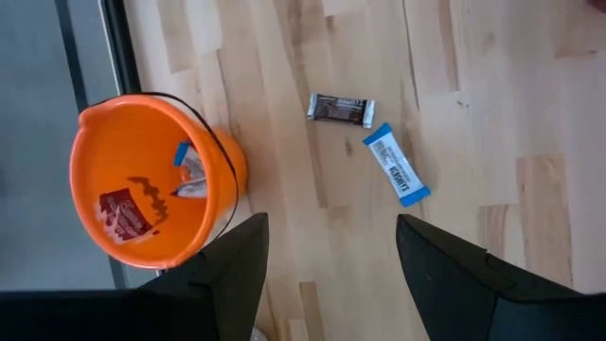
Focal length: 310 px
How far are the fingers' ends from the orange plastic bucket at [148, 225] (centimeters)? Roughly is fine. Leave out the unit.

31

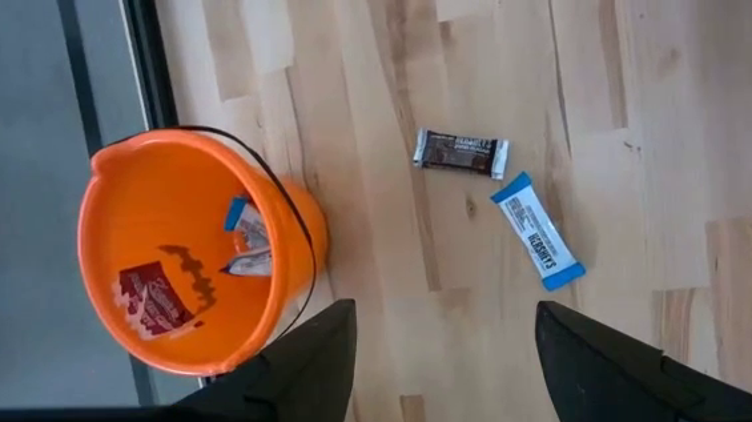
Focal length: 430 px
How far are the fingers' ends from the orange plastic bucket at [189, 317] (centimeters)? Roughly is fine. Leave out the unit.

31

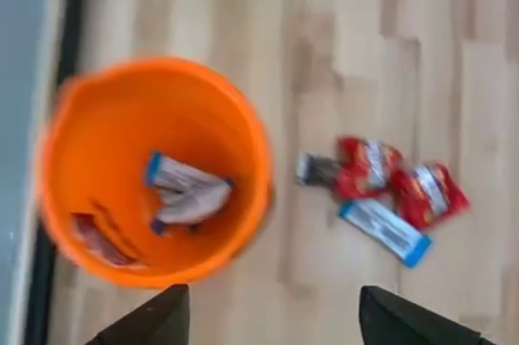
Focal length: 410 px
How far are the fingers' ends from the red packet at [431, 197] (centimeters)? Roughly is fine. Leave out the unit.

33

